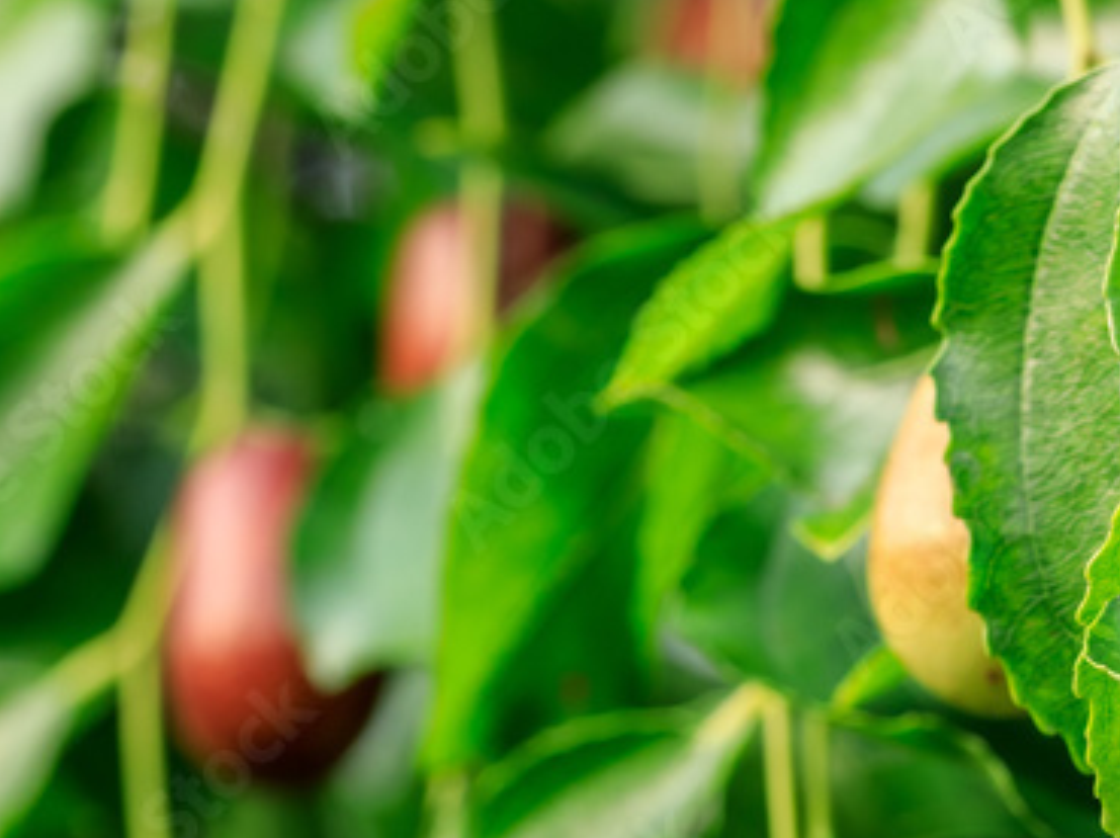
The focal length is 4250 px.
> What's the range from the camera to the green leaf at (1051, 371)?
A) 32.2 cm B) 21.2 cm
A
